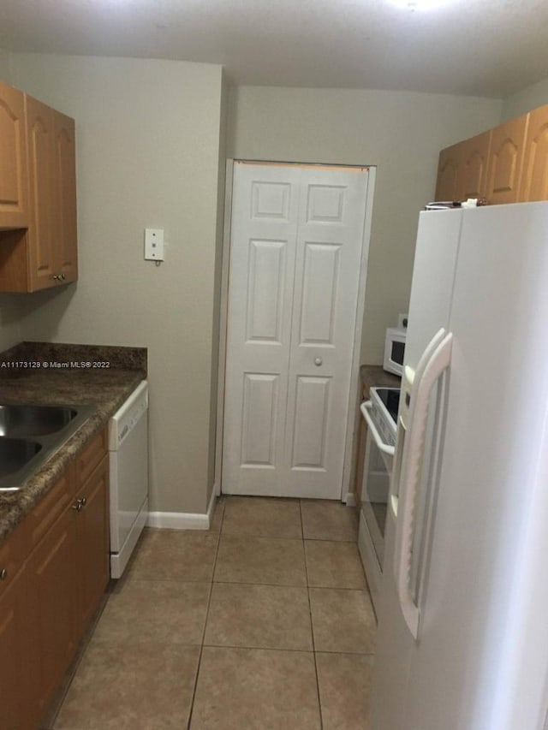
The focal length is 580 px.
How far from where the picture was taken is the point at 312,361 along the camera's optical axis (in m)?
3.44

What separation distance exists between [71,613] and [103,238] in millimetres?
1688

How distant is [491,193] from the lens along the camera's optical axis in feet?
7.93

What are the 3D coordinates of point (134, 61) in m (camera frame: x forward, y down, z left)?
(2.65, -1.39, 0.64)

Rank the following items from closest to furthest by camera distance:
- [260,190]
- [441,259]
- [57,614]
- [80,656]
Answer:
1. [441,259]
2. [57,614]
3. [80,656]
4. [260,190]

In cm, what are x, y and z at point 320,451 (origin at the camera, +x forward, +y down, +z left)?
(357, 53, -29)

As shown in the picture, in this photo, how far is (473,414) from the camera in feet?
3.36

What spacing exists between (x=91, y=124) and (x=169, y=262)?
2.35 ft

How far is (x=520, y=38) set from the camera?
6.89ft

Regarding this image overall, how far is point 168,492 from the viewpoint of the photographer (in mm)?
3143

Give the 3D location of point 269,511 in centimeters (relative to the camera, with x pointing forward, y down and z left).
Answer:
(346, 87, 3)

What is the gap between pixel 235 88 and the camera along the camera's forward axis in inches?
120

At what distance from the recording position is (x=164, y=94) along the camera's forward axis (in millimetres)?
2691

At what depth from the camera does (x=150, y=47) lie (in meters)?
2.47

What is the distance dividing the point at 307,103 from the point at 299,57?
1.90 feet

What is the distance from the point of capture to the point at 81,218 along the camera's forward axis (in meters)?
2.80

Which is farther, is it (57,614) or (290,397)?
(290,397)

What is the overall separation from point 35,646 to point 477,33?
2.46 meters

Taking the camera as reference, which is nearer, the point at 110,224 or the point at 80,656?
the point at 80,656

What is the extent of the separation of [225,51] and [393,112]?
1027 millimetres

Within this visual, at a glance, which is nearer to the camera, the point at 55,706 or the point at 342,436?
the point at 55,706

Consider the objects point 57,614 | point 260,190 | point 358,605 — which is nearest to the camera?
point 57,614

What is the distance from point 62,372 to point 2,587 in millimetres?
1607
